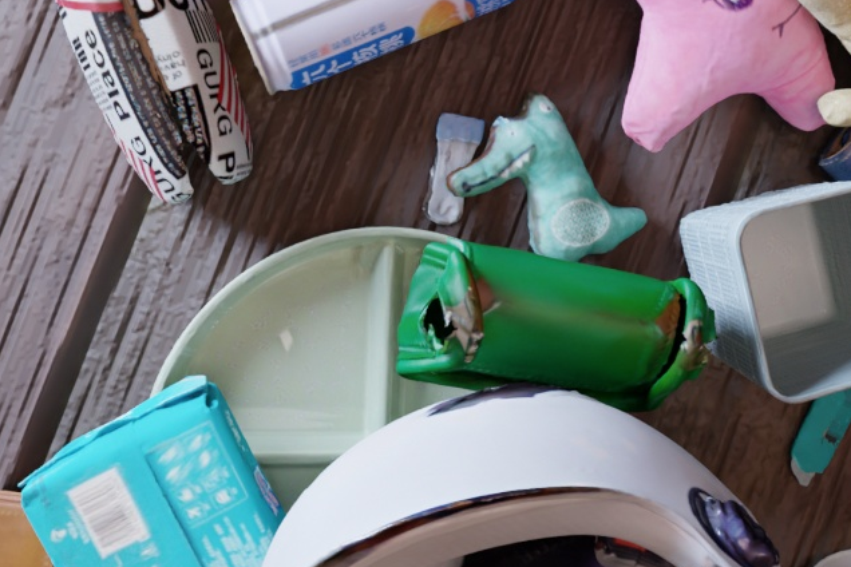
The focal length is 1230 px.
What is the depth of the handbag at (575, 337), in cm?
55.5
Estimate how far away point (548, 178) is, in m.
0.61
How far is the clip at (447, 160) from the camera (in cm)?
62.1
